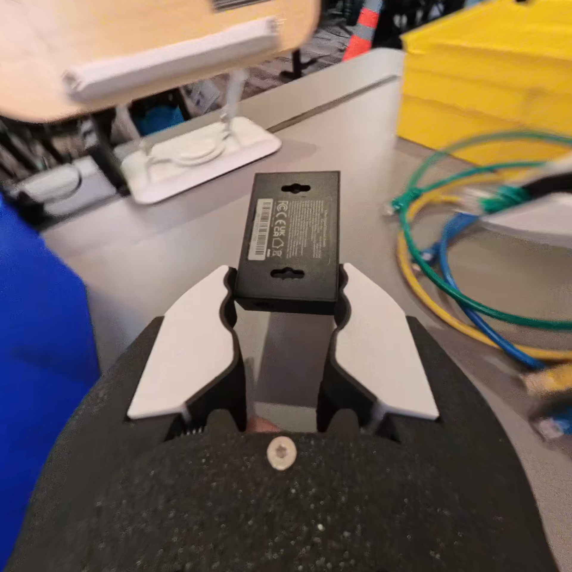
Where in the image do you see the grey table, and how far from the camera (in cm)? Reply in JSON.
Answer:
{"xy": [173, 253], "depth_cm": 25.9}

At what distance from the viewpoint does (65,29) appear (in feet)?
0.656

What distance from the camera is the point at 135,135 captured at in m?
0.309

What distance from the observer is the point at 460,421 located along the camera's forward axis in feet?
0.190

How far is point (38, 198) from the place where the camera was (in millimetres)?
355

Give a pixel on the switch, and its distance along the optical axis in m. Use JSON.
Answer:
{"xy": [291, 235], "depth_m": 0.131}

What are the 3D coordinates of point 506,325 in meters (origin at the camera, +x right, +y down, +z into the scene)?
(0.163, 0.029, 0.177)

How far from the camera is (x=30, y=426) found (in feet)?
0.341

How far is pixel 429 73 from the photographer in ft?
0.872

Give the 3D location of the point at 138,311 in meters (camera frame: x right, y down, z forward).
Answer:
(-0.135, 0.024, 0.220)

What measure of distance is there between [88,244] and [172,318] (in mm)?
280

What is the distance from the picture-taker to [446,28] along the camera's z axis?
0.288m

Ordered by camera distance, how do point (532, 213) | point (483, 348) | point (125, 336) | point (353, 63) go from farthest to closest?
point (353, 63)
point (125, 336)
point (483, 348)
point (532, 213)

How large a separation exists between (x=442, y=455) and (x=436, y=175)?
323 millimetres

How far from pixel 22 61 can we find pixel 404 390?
1.149 ft

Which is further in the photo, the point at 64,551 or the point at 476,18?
the point at 476,18

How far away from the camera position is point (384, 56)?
0.553 metres

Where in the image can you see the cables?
(439, 278)

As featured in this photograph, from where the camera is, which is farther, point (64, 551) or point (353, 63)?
point (353, 63)

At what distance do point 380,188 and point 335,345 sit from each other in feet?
0.868
